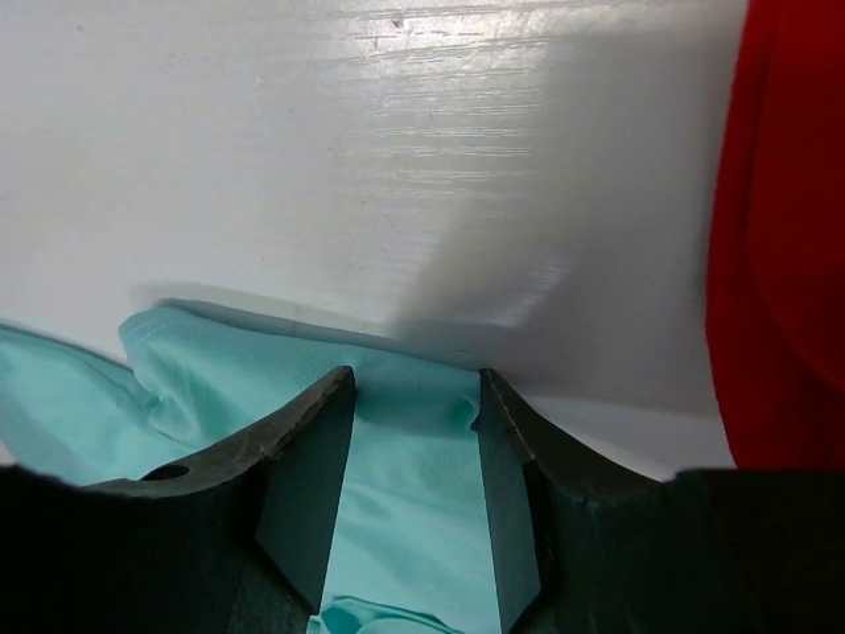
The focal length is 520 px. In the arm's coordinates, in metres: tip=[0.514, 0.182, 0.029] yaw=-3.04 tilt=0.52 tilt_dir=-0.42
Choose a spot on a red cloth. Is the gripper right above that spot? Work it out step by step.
Red cloth: pixel (775, 276)
Spot straight below the gripper: (415, 377)
Gap right in the image ≈ 0.074 m
Gap up in the image ≈ 0.054 m
Image right, in the arm's axes = (cos(yaw), sin(yaw)) = (cos(-3.04), sin(-3.04)) = (-0.995, -0.101)
Image up, in the arm's axes = (-sin(yaw), cos(yaw)) = (0.101, -0.995)
Move = gap right × image right + gap up × image up = 0.074 × (-0.995, -0.101) + 0.054 × (0.101, -0.995) = (-0.068, -0.061) m
Goal = tip + move = (0.514, 0.182) + (-0.068, -0.061) = (0.446, 0.121) m
Distance to move = √((-0.068)² + (-0.061)²) = 0.091 m
Lined up (within 0.02 m)? 0.091 ≥ 0.02, so no
